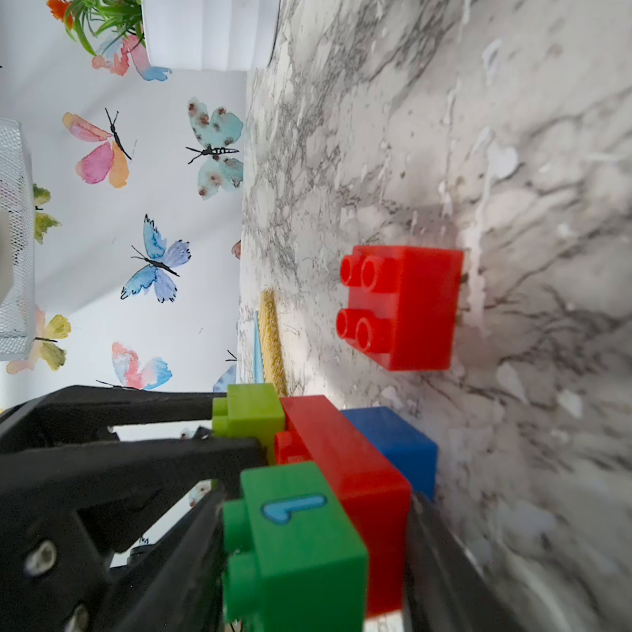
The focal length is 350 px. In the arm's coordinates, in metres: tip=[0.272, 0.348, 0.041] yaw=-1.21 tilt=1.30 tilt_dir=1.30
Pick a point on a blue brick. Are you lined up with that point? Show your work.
Blue brick: at (394, 443)
Where the gripper would land if lowered vertically: (310, 516)
Error right in the image ≈ -0.001 m
Error up in the image ≈ 0.017 m
Image right, in the arm's axes = (cos(yaw), sin(yaw)) = (cos(-1.21), sin(-1.21)) = (0.353, -0.936)
Image up, in the arm's axes = (-sin(yaw), cos(yaw)) = (0.936, 0.353)
Move = error right · image right + error up · image up = -0.001 · (0.353, -0.936) + 0.017 · (0.936, 0.353) = (0.016, 0.007) m
Goal = tip + move = (0.272, 0.348) + (0.016, 0.007) = (0.288, 0.355) m
Length of the move = √(0.016² + 0.007²) = 0.017 m
Lined up (within 0.02 m)? 0.017 < 0.02, so yes
